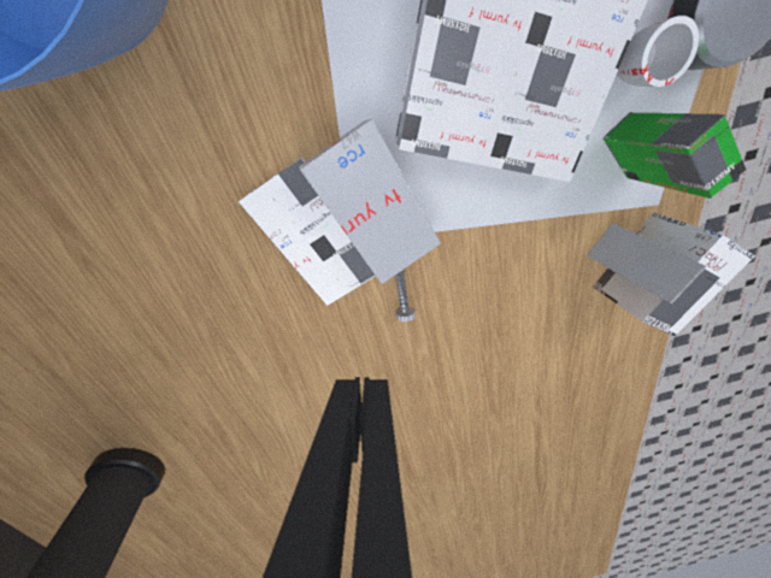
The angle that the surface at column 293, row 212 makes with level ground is 0 deg.
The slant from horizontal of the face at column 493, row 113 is 0 deg.
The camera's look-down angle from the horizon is 60 deg.
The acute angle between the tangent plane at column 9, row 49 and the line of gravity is 15 deg.
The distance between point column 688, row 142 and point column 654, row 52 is 11 centimeters.
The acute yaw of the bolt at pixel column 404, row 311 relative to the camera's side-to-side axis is 82 deg.
